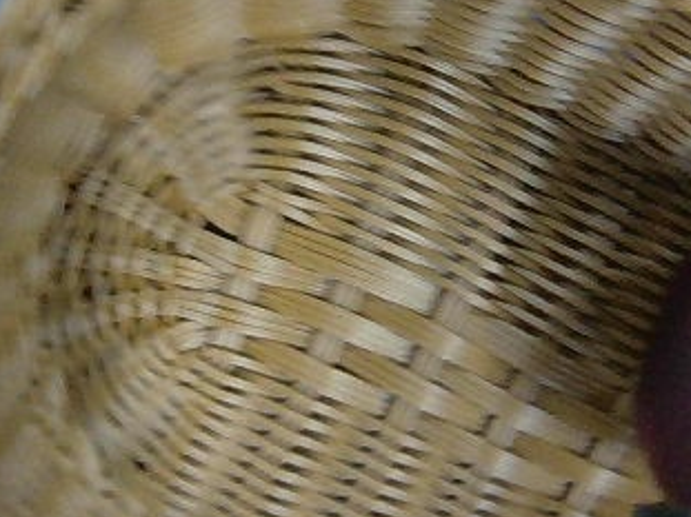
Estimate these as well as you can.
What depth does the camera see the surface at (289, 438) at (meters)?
0.311
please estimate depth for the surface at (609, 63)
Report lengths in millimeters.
283
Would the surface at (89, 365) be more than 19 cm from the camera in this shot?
yes
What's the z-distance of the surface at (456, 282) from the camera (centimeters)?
31.2
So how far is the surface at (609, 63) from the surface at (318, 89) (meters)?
0.079
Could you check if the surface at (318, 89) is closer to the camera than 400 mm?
yes
